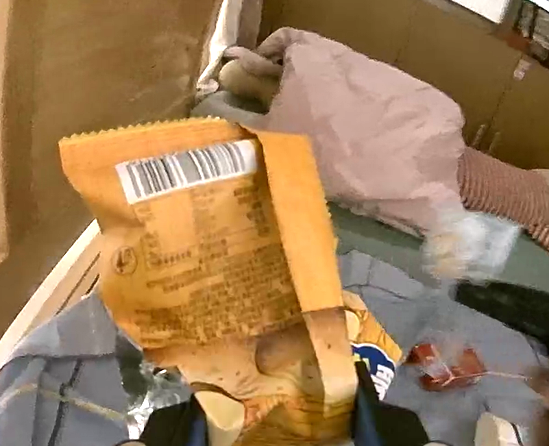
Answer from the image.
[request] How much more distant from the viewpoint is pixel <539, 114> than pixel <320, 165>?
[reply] ~47.5 cm.
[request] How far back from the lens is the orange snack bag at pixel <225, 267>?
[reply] ~11.3 cm.
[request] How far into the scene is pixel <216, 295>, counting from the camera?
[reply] ~11.1 cm.
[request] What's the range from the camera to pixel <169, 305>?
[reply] ~10.9 cm.
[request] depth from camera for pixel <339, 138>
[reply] ~75.3 cm.
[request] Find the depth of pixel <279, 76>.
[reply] ~85.2 cm.
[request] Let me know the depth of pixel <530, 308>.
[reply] ~20.0 cm.
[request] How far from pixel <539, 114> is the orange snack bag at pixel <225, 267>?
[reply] ~148.6 cm.
